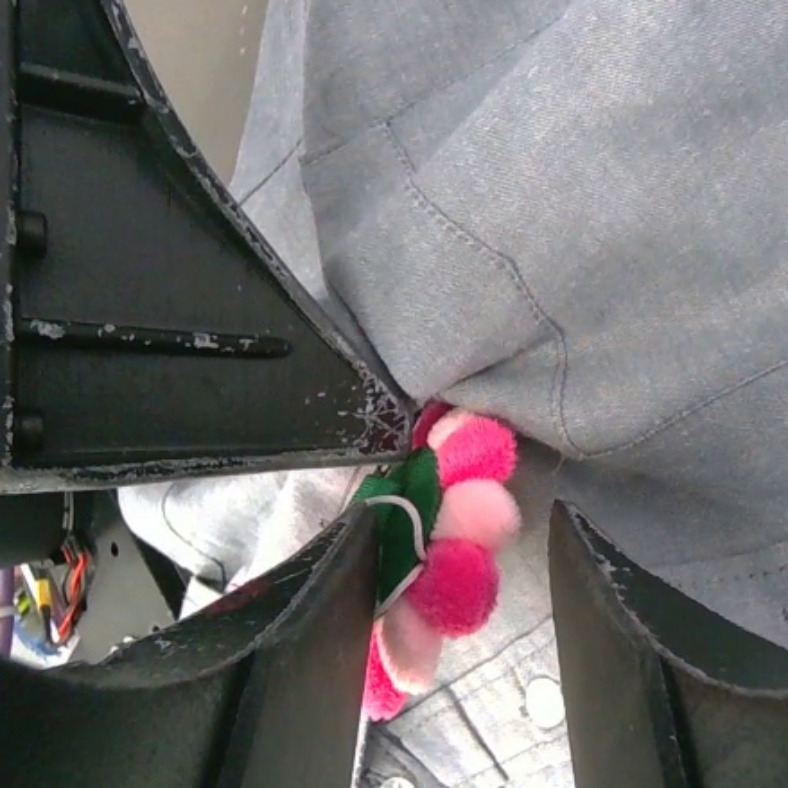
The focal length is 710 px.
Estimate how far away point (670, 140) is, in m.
0.138
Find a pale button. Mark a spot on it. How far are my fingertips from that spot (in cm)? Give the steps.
Where the fingertips would meet: at (463, 512), depth ≈ 14.9 cm
Pale button: at (542, 697), depth ≈ 17.9 cm
Ahead = object depth - fingertip depth = 17.9 - 14.9 = 3.0 cm
Right of the fingertips ≈ 2.0 cm
Down from the fingertips ≈ 5.1 cm
Straight-line distance = sqrt(ahead^2 + right^2 + down^2) = sqrt(3.0^2 + 2.0^2 + 5.1^2) = 6.2 cm
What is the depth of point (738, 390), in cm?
13.9
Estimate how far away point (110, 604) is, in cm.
29.0
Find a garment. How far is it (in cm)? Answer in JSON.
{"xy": [718, 236], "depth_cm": 13.9}
